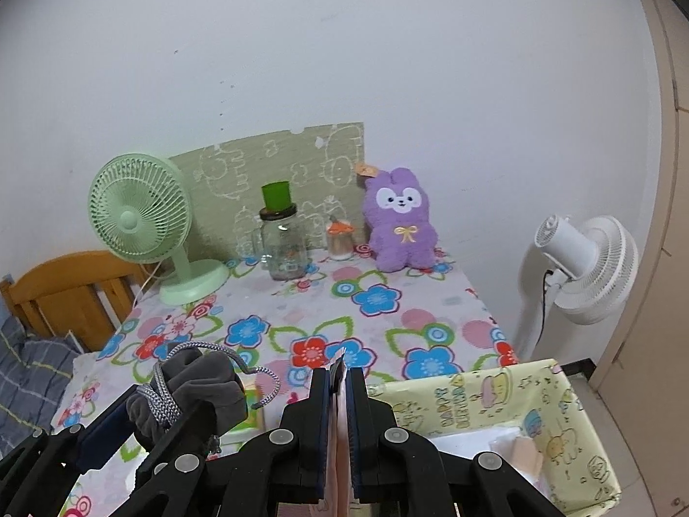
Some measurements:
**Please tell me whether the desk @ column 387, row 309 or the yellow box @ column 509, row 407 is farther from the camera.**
The desk is more distant.

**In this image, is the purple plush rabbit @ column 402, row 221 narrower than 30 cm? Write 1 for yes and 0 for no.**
1

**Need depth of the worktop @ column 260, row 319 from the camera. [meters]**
Looks like 0.493 m.

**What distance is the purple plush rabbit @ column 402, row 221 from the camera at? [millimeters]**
Estimated at 546 mm.

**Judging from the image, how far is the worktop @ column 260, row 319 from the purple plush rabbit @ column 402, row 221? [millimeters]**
Close to 314 mm.

